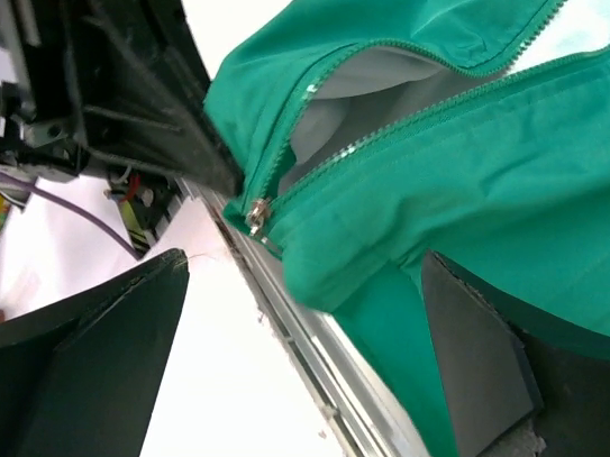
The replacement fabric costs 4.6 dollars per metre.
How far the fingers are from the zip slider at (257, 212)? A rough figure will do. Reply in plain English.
Distance from the claw tips to the zip slider at (257, 212) is estimated at 55 millimetres.
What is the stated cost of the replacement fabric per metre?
The replacement fabric costs 4.6 dollars per metre.
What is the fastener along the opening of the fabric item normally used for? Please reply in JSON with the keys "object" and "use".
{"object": "zip", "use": "opening and closing the fabric item"}
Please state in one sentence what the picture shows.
The picture shows a green fabric item with a partly open zip lying on a white surface, with black gripper parts around it.
